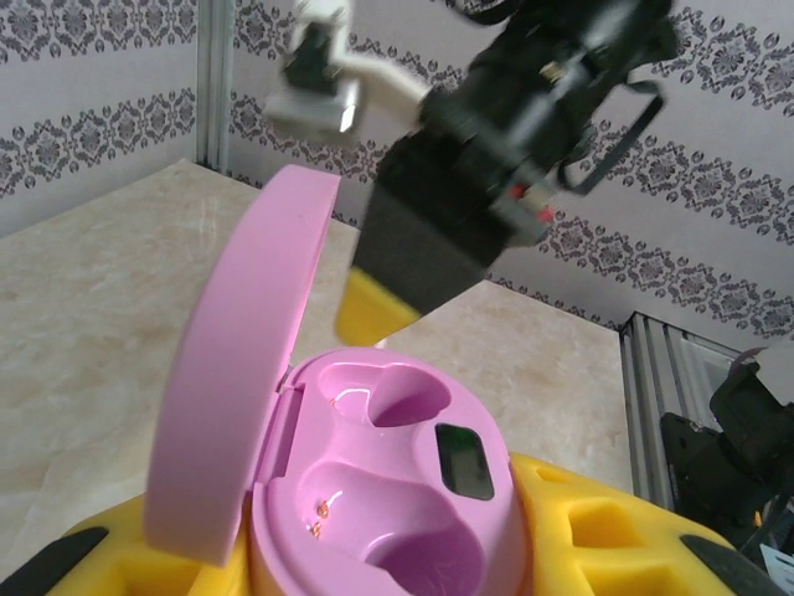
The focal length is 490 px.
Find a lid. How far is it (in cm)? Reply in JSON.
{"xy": [238, 338], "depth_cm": 5.4}
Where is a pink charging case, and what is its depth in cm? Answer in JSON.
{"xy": [367, 465], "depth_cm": 7.3}
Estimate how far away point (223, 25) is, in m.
0.71
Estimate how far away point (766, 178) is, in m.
0.59
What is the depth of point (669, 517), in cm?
7.0
